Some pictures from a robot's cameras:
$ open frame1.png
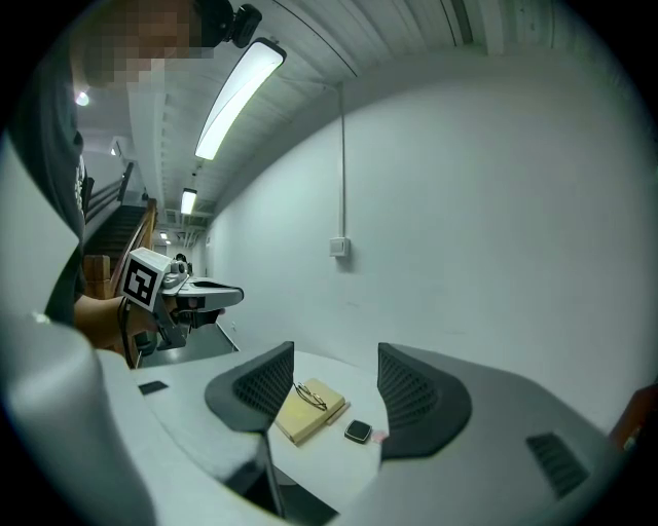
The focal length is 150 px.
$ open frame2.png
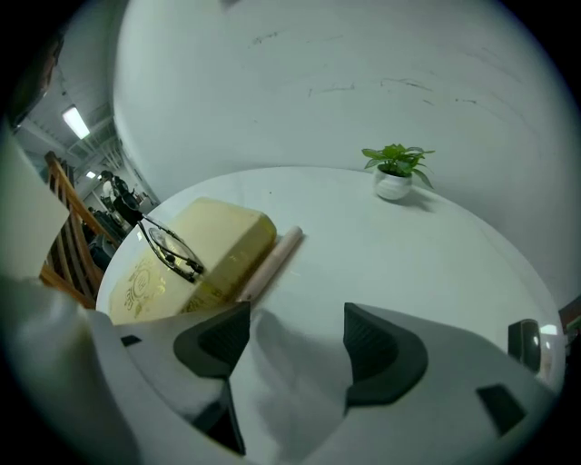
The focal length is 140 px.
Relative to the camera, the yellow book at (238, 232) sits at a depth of 5.2 inches.
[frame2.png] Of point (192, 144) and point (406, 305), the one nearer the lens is point (406, 305).
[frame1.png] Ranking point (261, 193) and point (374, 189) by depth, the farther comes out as point (261, 193).
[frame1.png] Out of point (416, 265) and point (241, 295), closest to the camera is point (241, 295).
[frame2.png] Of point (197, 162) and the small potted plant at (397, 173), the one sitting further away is point (197, 162).
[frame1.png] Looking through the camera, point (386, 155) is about 24.1 inches away.
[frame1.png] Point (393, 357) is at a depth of 3.0 inches.
